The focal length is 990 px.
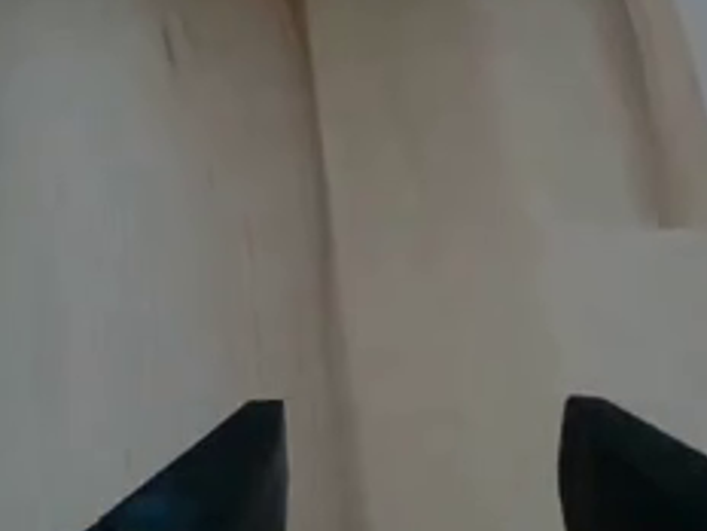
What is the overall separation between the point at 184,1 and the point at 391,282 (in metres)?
0.079

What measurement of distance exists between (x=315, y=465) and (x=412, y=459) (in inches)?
0.74

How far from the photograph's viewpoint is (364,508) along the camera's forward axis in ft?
0.607

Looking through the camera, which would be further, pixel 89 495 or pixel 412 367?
pixel 412 367

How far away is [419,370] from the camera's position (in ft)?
0.648

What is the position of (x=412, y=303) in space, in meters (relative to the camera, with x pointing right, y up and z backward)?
(0.012, -0.008, -0.203)

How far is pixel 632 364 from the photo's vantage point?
0.679ft

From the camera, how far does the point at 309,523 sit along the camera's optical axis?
0.596ft

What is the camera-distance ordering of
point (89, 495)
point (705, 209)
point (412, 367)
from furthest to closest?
point (705, 209) → point (412, 367) → point (89, 495)

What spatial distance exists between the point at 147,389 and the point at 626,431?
0.111 meters

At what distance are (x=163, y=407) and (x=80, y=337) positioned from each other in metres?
0.021

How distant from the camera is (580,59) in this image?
23.6 centimetres

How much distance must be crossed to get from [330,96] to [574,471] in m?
0.135

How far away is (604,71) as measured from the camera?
0.773 feet

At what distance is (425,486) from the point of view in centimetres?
18.9

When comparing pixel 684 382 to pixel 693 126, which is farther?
pixel 693 126

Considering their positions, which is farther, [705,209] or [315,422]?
[705,209]

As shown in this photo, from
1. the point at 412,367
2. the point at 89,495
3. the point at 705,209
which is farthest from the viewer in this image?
the point at 705,209

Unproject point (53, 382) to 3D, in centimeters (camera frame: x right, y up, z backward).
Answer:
(-5.6, -2.2, -18.3)

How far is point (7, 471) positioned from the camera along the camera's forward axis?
175mm

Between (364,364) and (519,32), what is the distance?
0.302 feet

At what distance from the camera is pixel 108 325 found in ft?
0.621

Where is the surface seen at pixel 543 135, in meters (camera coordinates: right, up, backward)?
(0.043, 0.029, -0.225)
